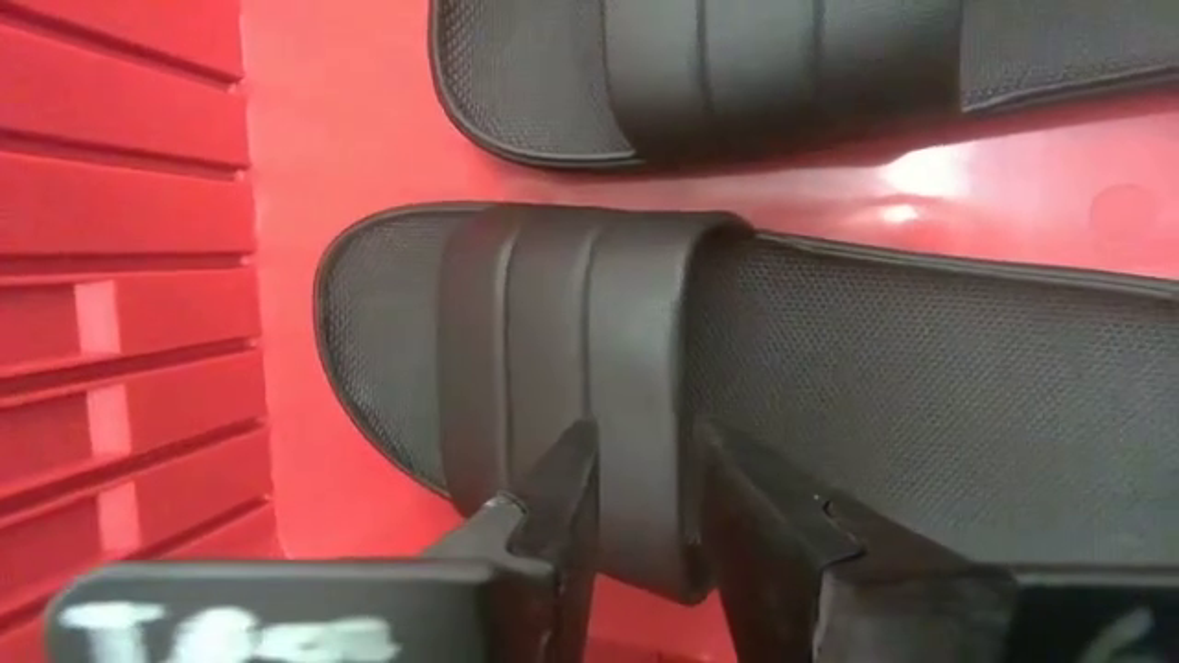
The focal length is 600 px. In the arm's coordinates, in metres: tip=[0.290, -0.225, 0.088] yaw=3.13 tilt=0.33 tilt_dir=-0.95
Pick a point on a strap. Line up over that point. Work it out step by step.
Strap: at (645, 500)
Spot straight below the gripper: (663, 402)
Error right in the image ≈ -0.004 m
Error up in the image ≈ -0.024 m
Image right, in the arm's axes = (cos(yaw), sin(yaw)) = (cos(3.13), sin(3.13)) = (-1.000, 0.012)
Image up, in the arm's axes = (-sin(yaw), cos(yaw)) = (-0.012, -1.000)
Move = error right × image right + error up × image up = -0.004 × (-1.000, 0.012) + (-0.024) × (-0.012, -1.000) = (0.004, 0.024) m
Target = tip + move = (0.290, -0.225) + (0.004, 0.024) = (0.294, -0.201) m
Length of the move = √(0.004² + 0.024²) = 0.024 m
Lined up to begin with (within 0.02 m)? 0.024 ≥ 0.02, so no
